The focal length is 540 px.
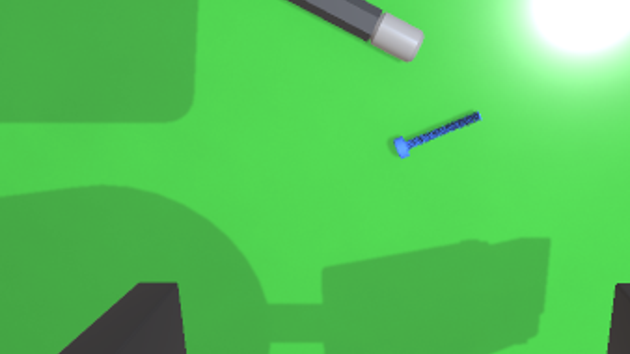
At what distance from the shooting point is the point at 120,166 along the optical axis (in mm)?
158

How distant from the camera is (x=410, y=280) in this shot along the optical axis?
0.16m

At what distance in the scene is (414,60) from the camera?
0.14 metres

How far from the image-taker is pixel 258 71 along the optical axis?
0.476 feet

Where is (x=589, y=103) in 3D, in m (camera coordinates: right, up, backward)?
(0.074, 0.020, -0.136)

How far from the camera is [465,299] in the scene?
15.6cm

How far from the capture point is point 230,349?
17.1 cm

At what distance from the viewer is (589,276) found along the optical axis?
0.490ft

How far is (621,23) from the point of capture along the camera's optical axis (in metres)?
0.13

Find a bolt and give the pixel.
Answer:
[431, 135]

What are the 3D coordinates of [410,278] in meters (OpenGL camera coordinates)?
(0.029, -0.030, -0.157)

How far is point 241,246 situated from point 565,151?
0.10 m
